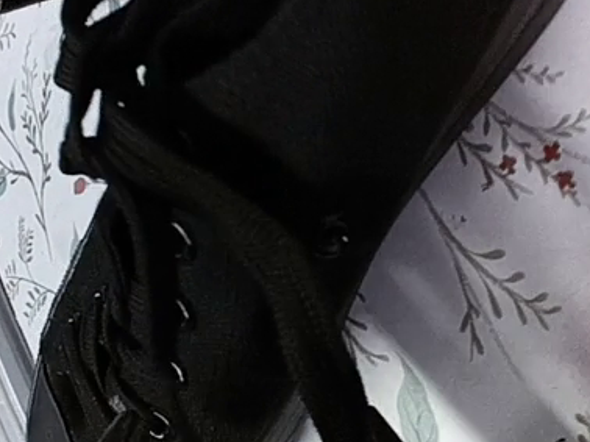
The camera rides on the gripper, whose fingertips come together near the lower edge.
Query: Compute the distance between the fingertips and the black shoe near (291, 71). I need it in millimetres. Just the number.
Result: 68
